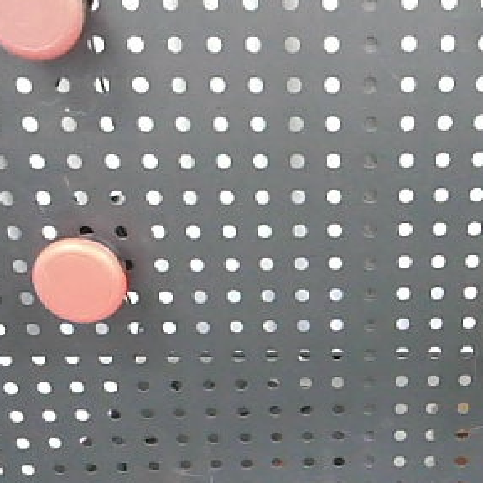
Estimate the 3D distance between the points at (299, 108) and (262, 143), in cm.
2.2
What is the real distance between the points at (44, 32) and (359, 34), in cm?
12.2
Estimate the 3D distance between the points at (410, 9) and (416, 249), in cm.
10.1
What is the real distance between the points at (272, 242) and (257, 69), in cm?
7.4
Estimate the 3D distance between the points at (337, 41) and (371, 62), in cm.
1.6
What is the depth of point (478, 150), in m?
0.36
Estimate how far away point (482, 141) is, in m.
0.36
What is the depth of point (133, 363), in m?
0.40
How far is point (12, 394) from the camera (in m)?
0.41
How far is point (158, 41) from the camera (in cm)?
33.6
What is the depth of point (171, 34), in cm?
33.5
